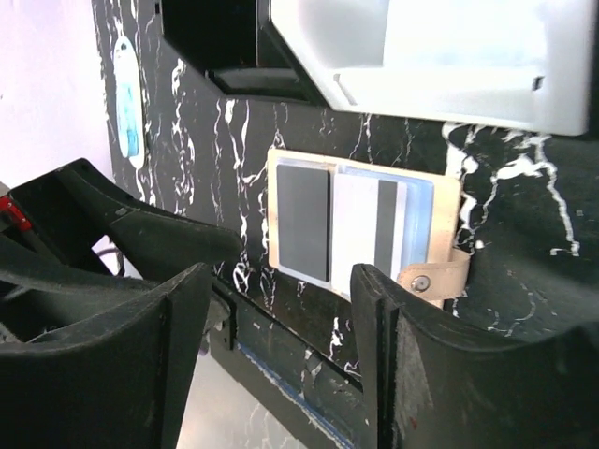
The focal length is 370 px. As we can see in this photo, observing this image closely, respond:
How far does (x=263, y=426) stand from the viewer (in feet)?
1.420

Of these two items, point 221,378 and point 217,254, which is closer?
point 217,254

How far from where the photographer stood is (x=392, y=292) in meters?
0.105

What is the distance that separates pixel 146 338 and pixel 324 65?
0.152m

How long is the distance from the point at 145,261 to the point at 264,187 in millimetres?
122

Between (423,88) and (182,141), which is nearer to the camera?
(423,88)

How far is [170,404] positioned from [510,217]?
17.4cm

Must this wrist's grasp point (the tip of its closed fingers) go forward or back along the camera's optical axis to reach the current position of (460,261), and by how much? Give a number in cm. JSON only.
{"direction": "forward", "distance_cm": 4.5}

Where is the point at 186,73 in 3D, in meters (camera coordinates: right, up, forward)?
(-0.117, 0.160, 0.379)

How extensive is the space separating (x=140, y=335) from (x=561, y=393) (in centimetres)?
7.5

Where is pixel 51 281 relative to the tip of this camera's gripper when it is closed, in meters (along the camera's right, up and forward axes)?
(-0.098, -0.006, 0.006)

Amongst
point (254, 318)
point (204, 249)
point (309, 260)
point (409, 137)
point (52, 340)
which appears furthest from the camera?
point (254, 318)

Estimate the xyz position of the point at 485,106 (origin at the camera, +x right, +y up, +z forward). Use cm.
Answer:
(7.5, 4.9, 14.8)

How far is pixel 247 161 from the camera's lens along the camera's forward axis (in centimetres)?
33.6

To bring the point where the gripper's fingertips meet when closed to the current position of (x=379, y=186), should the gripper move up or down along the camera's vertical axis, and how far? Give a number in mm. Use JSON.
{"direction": "up", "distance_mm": 42}

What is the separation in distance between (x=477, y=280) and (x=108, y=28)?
0.560 metres

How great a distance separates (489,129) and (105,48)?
1.801 feet

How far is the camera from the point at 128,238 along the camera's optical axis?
0.786ft

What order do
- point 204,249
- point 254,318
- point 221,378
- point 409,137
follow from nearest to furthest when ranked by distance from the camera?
point 409,137, point 204,249, point 254,318, point 221,378

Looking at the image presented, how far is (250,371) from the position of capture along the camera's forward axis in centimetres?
42.1

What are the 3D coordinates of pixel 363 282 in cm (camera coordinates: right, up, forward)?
(2.0, -1.7, 11.8)

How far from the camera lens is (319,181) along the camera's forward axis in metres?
0.261

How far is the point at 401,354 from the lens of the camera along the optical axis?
0.078 metres

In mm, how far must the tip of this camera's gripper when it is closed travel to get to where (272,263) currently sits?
178

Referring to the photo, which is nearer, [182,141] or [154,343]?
[154,343]

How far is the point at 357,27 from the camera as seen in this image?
184 mm

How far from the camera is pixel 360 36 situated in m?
0.188
